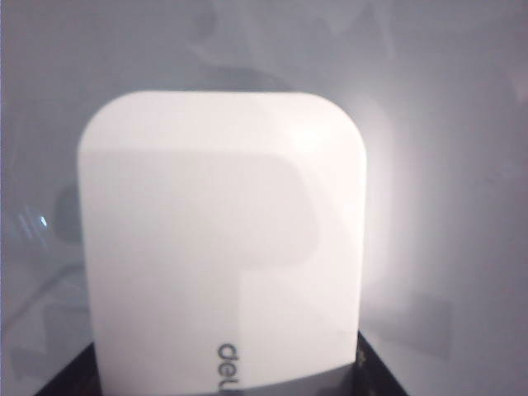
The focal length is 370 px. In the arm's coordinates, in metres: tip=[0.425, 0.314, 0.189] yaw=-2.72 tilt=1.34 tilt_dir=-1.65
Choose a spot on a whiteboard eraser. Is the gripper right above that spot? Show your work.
Whiteboard eraser: pixel (223, 247)
Going straight down, the gripper lands at: (233, 342)
Offset right in the image: about -0.018 m
Offset up in the image: about 0.018 m
Image right, in the arm's axes = (cos(yaw), sin(yaw)) = (cos(-2.72), sin(-2.72)) = (-0.912, -0.409)
Image up, in the arm's axes = (-sin(yaw), cos(yaw)) = (0.409, -0.912)
Move = offset right * image right + offset up * image up = -0.018 * (-0.912, -0.409) + 0.018 * (0.409, -0.912) = (0.024, -0.009) m
New position = tip + move = (0.425, 0.314) + (0.024, -0.009) = (0.449, 0.305) m
Length of the move = sqrt(0.024^2 + (-0.009)^2) = 0.026 m
Lined up (within 0.02 m)? 0.026 >= 0.02, so no
